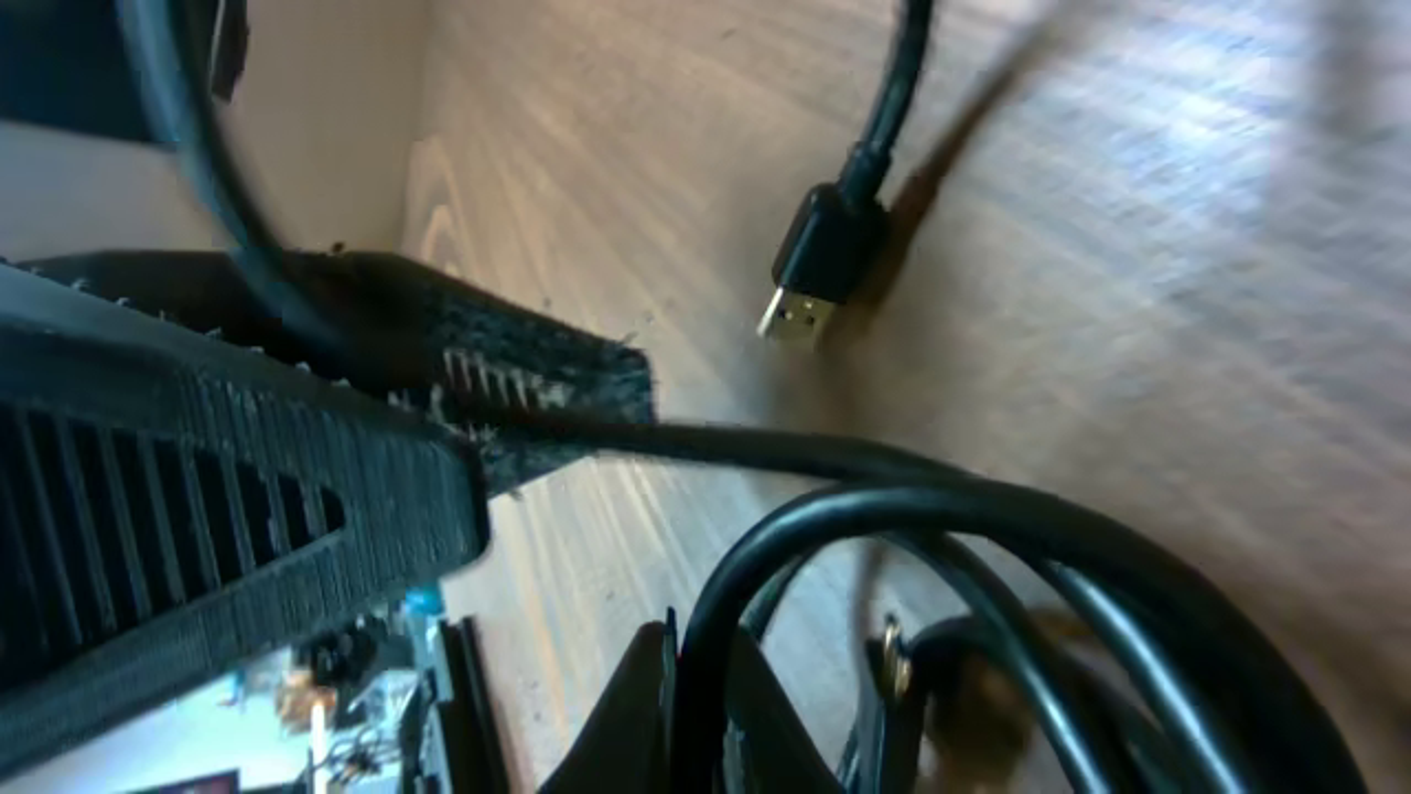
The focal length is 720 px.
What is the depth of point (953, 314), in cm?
11.7
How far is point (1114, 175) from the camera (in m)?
0.095
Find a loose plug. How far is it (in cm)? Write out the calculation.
Location: (814, 263)
Opposite edges: (782, 249), (857, 287)
Size in the image = √((857 - 782)² + (287 - 249)²) = 84 px
Actual size ≈ 1.6 cm
Depth = focal length · actual size / size in the image = 720 · 1.6 / 84 = 13.7 cm
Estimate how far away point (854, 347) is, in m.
0.137
